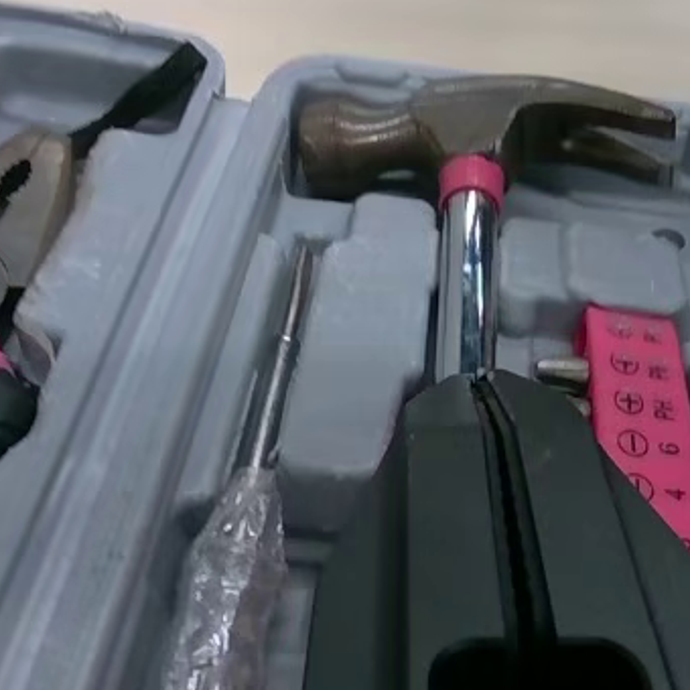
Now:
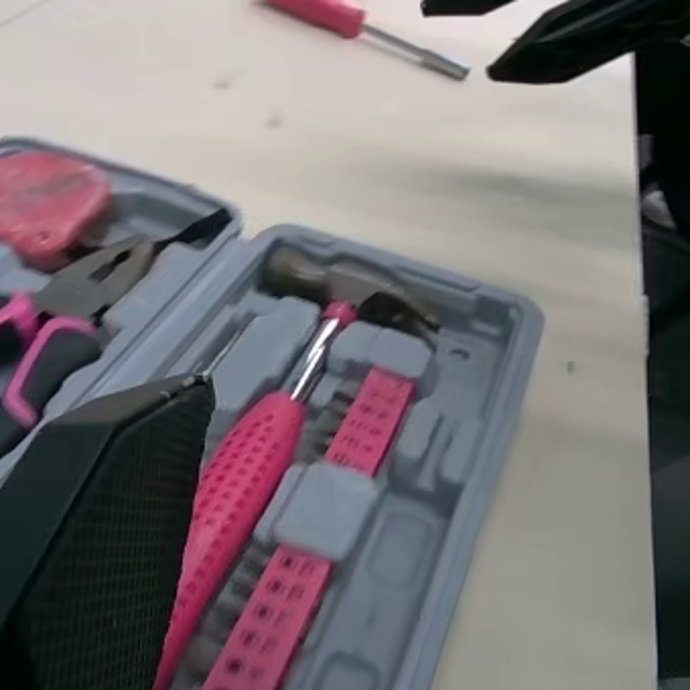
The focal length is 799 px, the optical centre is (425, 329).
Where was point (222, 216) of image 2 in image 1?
[185, 61]
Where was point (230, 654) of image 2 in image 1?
out of view
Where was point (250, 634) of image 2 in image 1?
out of view
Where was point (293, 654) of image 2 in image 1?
out of view
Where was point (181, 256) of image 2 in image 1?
[134, 154]
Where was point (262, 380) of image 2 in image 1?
[398, 386]
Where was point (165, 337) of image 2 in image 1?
[168, 337]
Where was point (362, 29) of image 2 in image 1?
out of view
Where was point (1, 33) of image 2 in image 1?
out of view
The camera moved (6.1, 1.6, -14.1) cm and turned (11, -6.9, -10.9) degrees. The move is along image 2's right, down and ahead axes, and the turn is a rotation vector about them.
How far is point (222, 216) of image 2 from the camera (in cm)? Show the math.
Match in image 1: (185, 61)
Lens distortion: small
Without the rotation = (185, 61) rotated by (-11, 6.9, 10.9) degrees = (332, 199)
Disparity in x = 332 − 222 = 110 px
Pixels from centre = 332 − 425 = -93 px
Depth = (focal length × move right − pixels from centre × move ahead) / disparity = (799 × 6.1 − (-93) × (-14.1)) / 110 = (4873.9 − 1311.3) / 110 = 3562.6 / 110 = 32.4 cm
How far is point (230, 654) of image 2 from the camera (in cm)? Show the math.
Match in image 1: out of view, so can't triangulate
Depth ≈ 18.6 cm
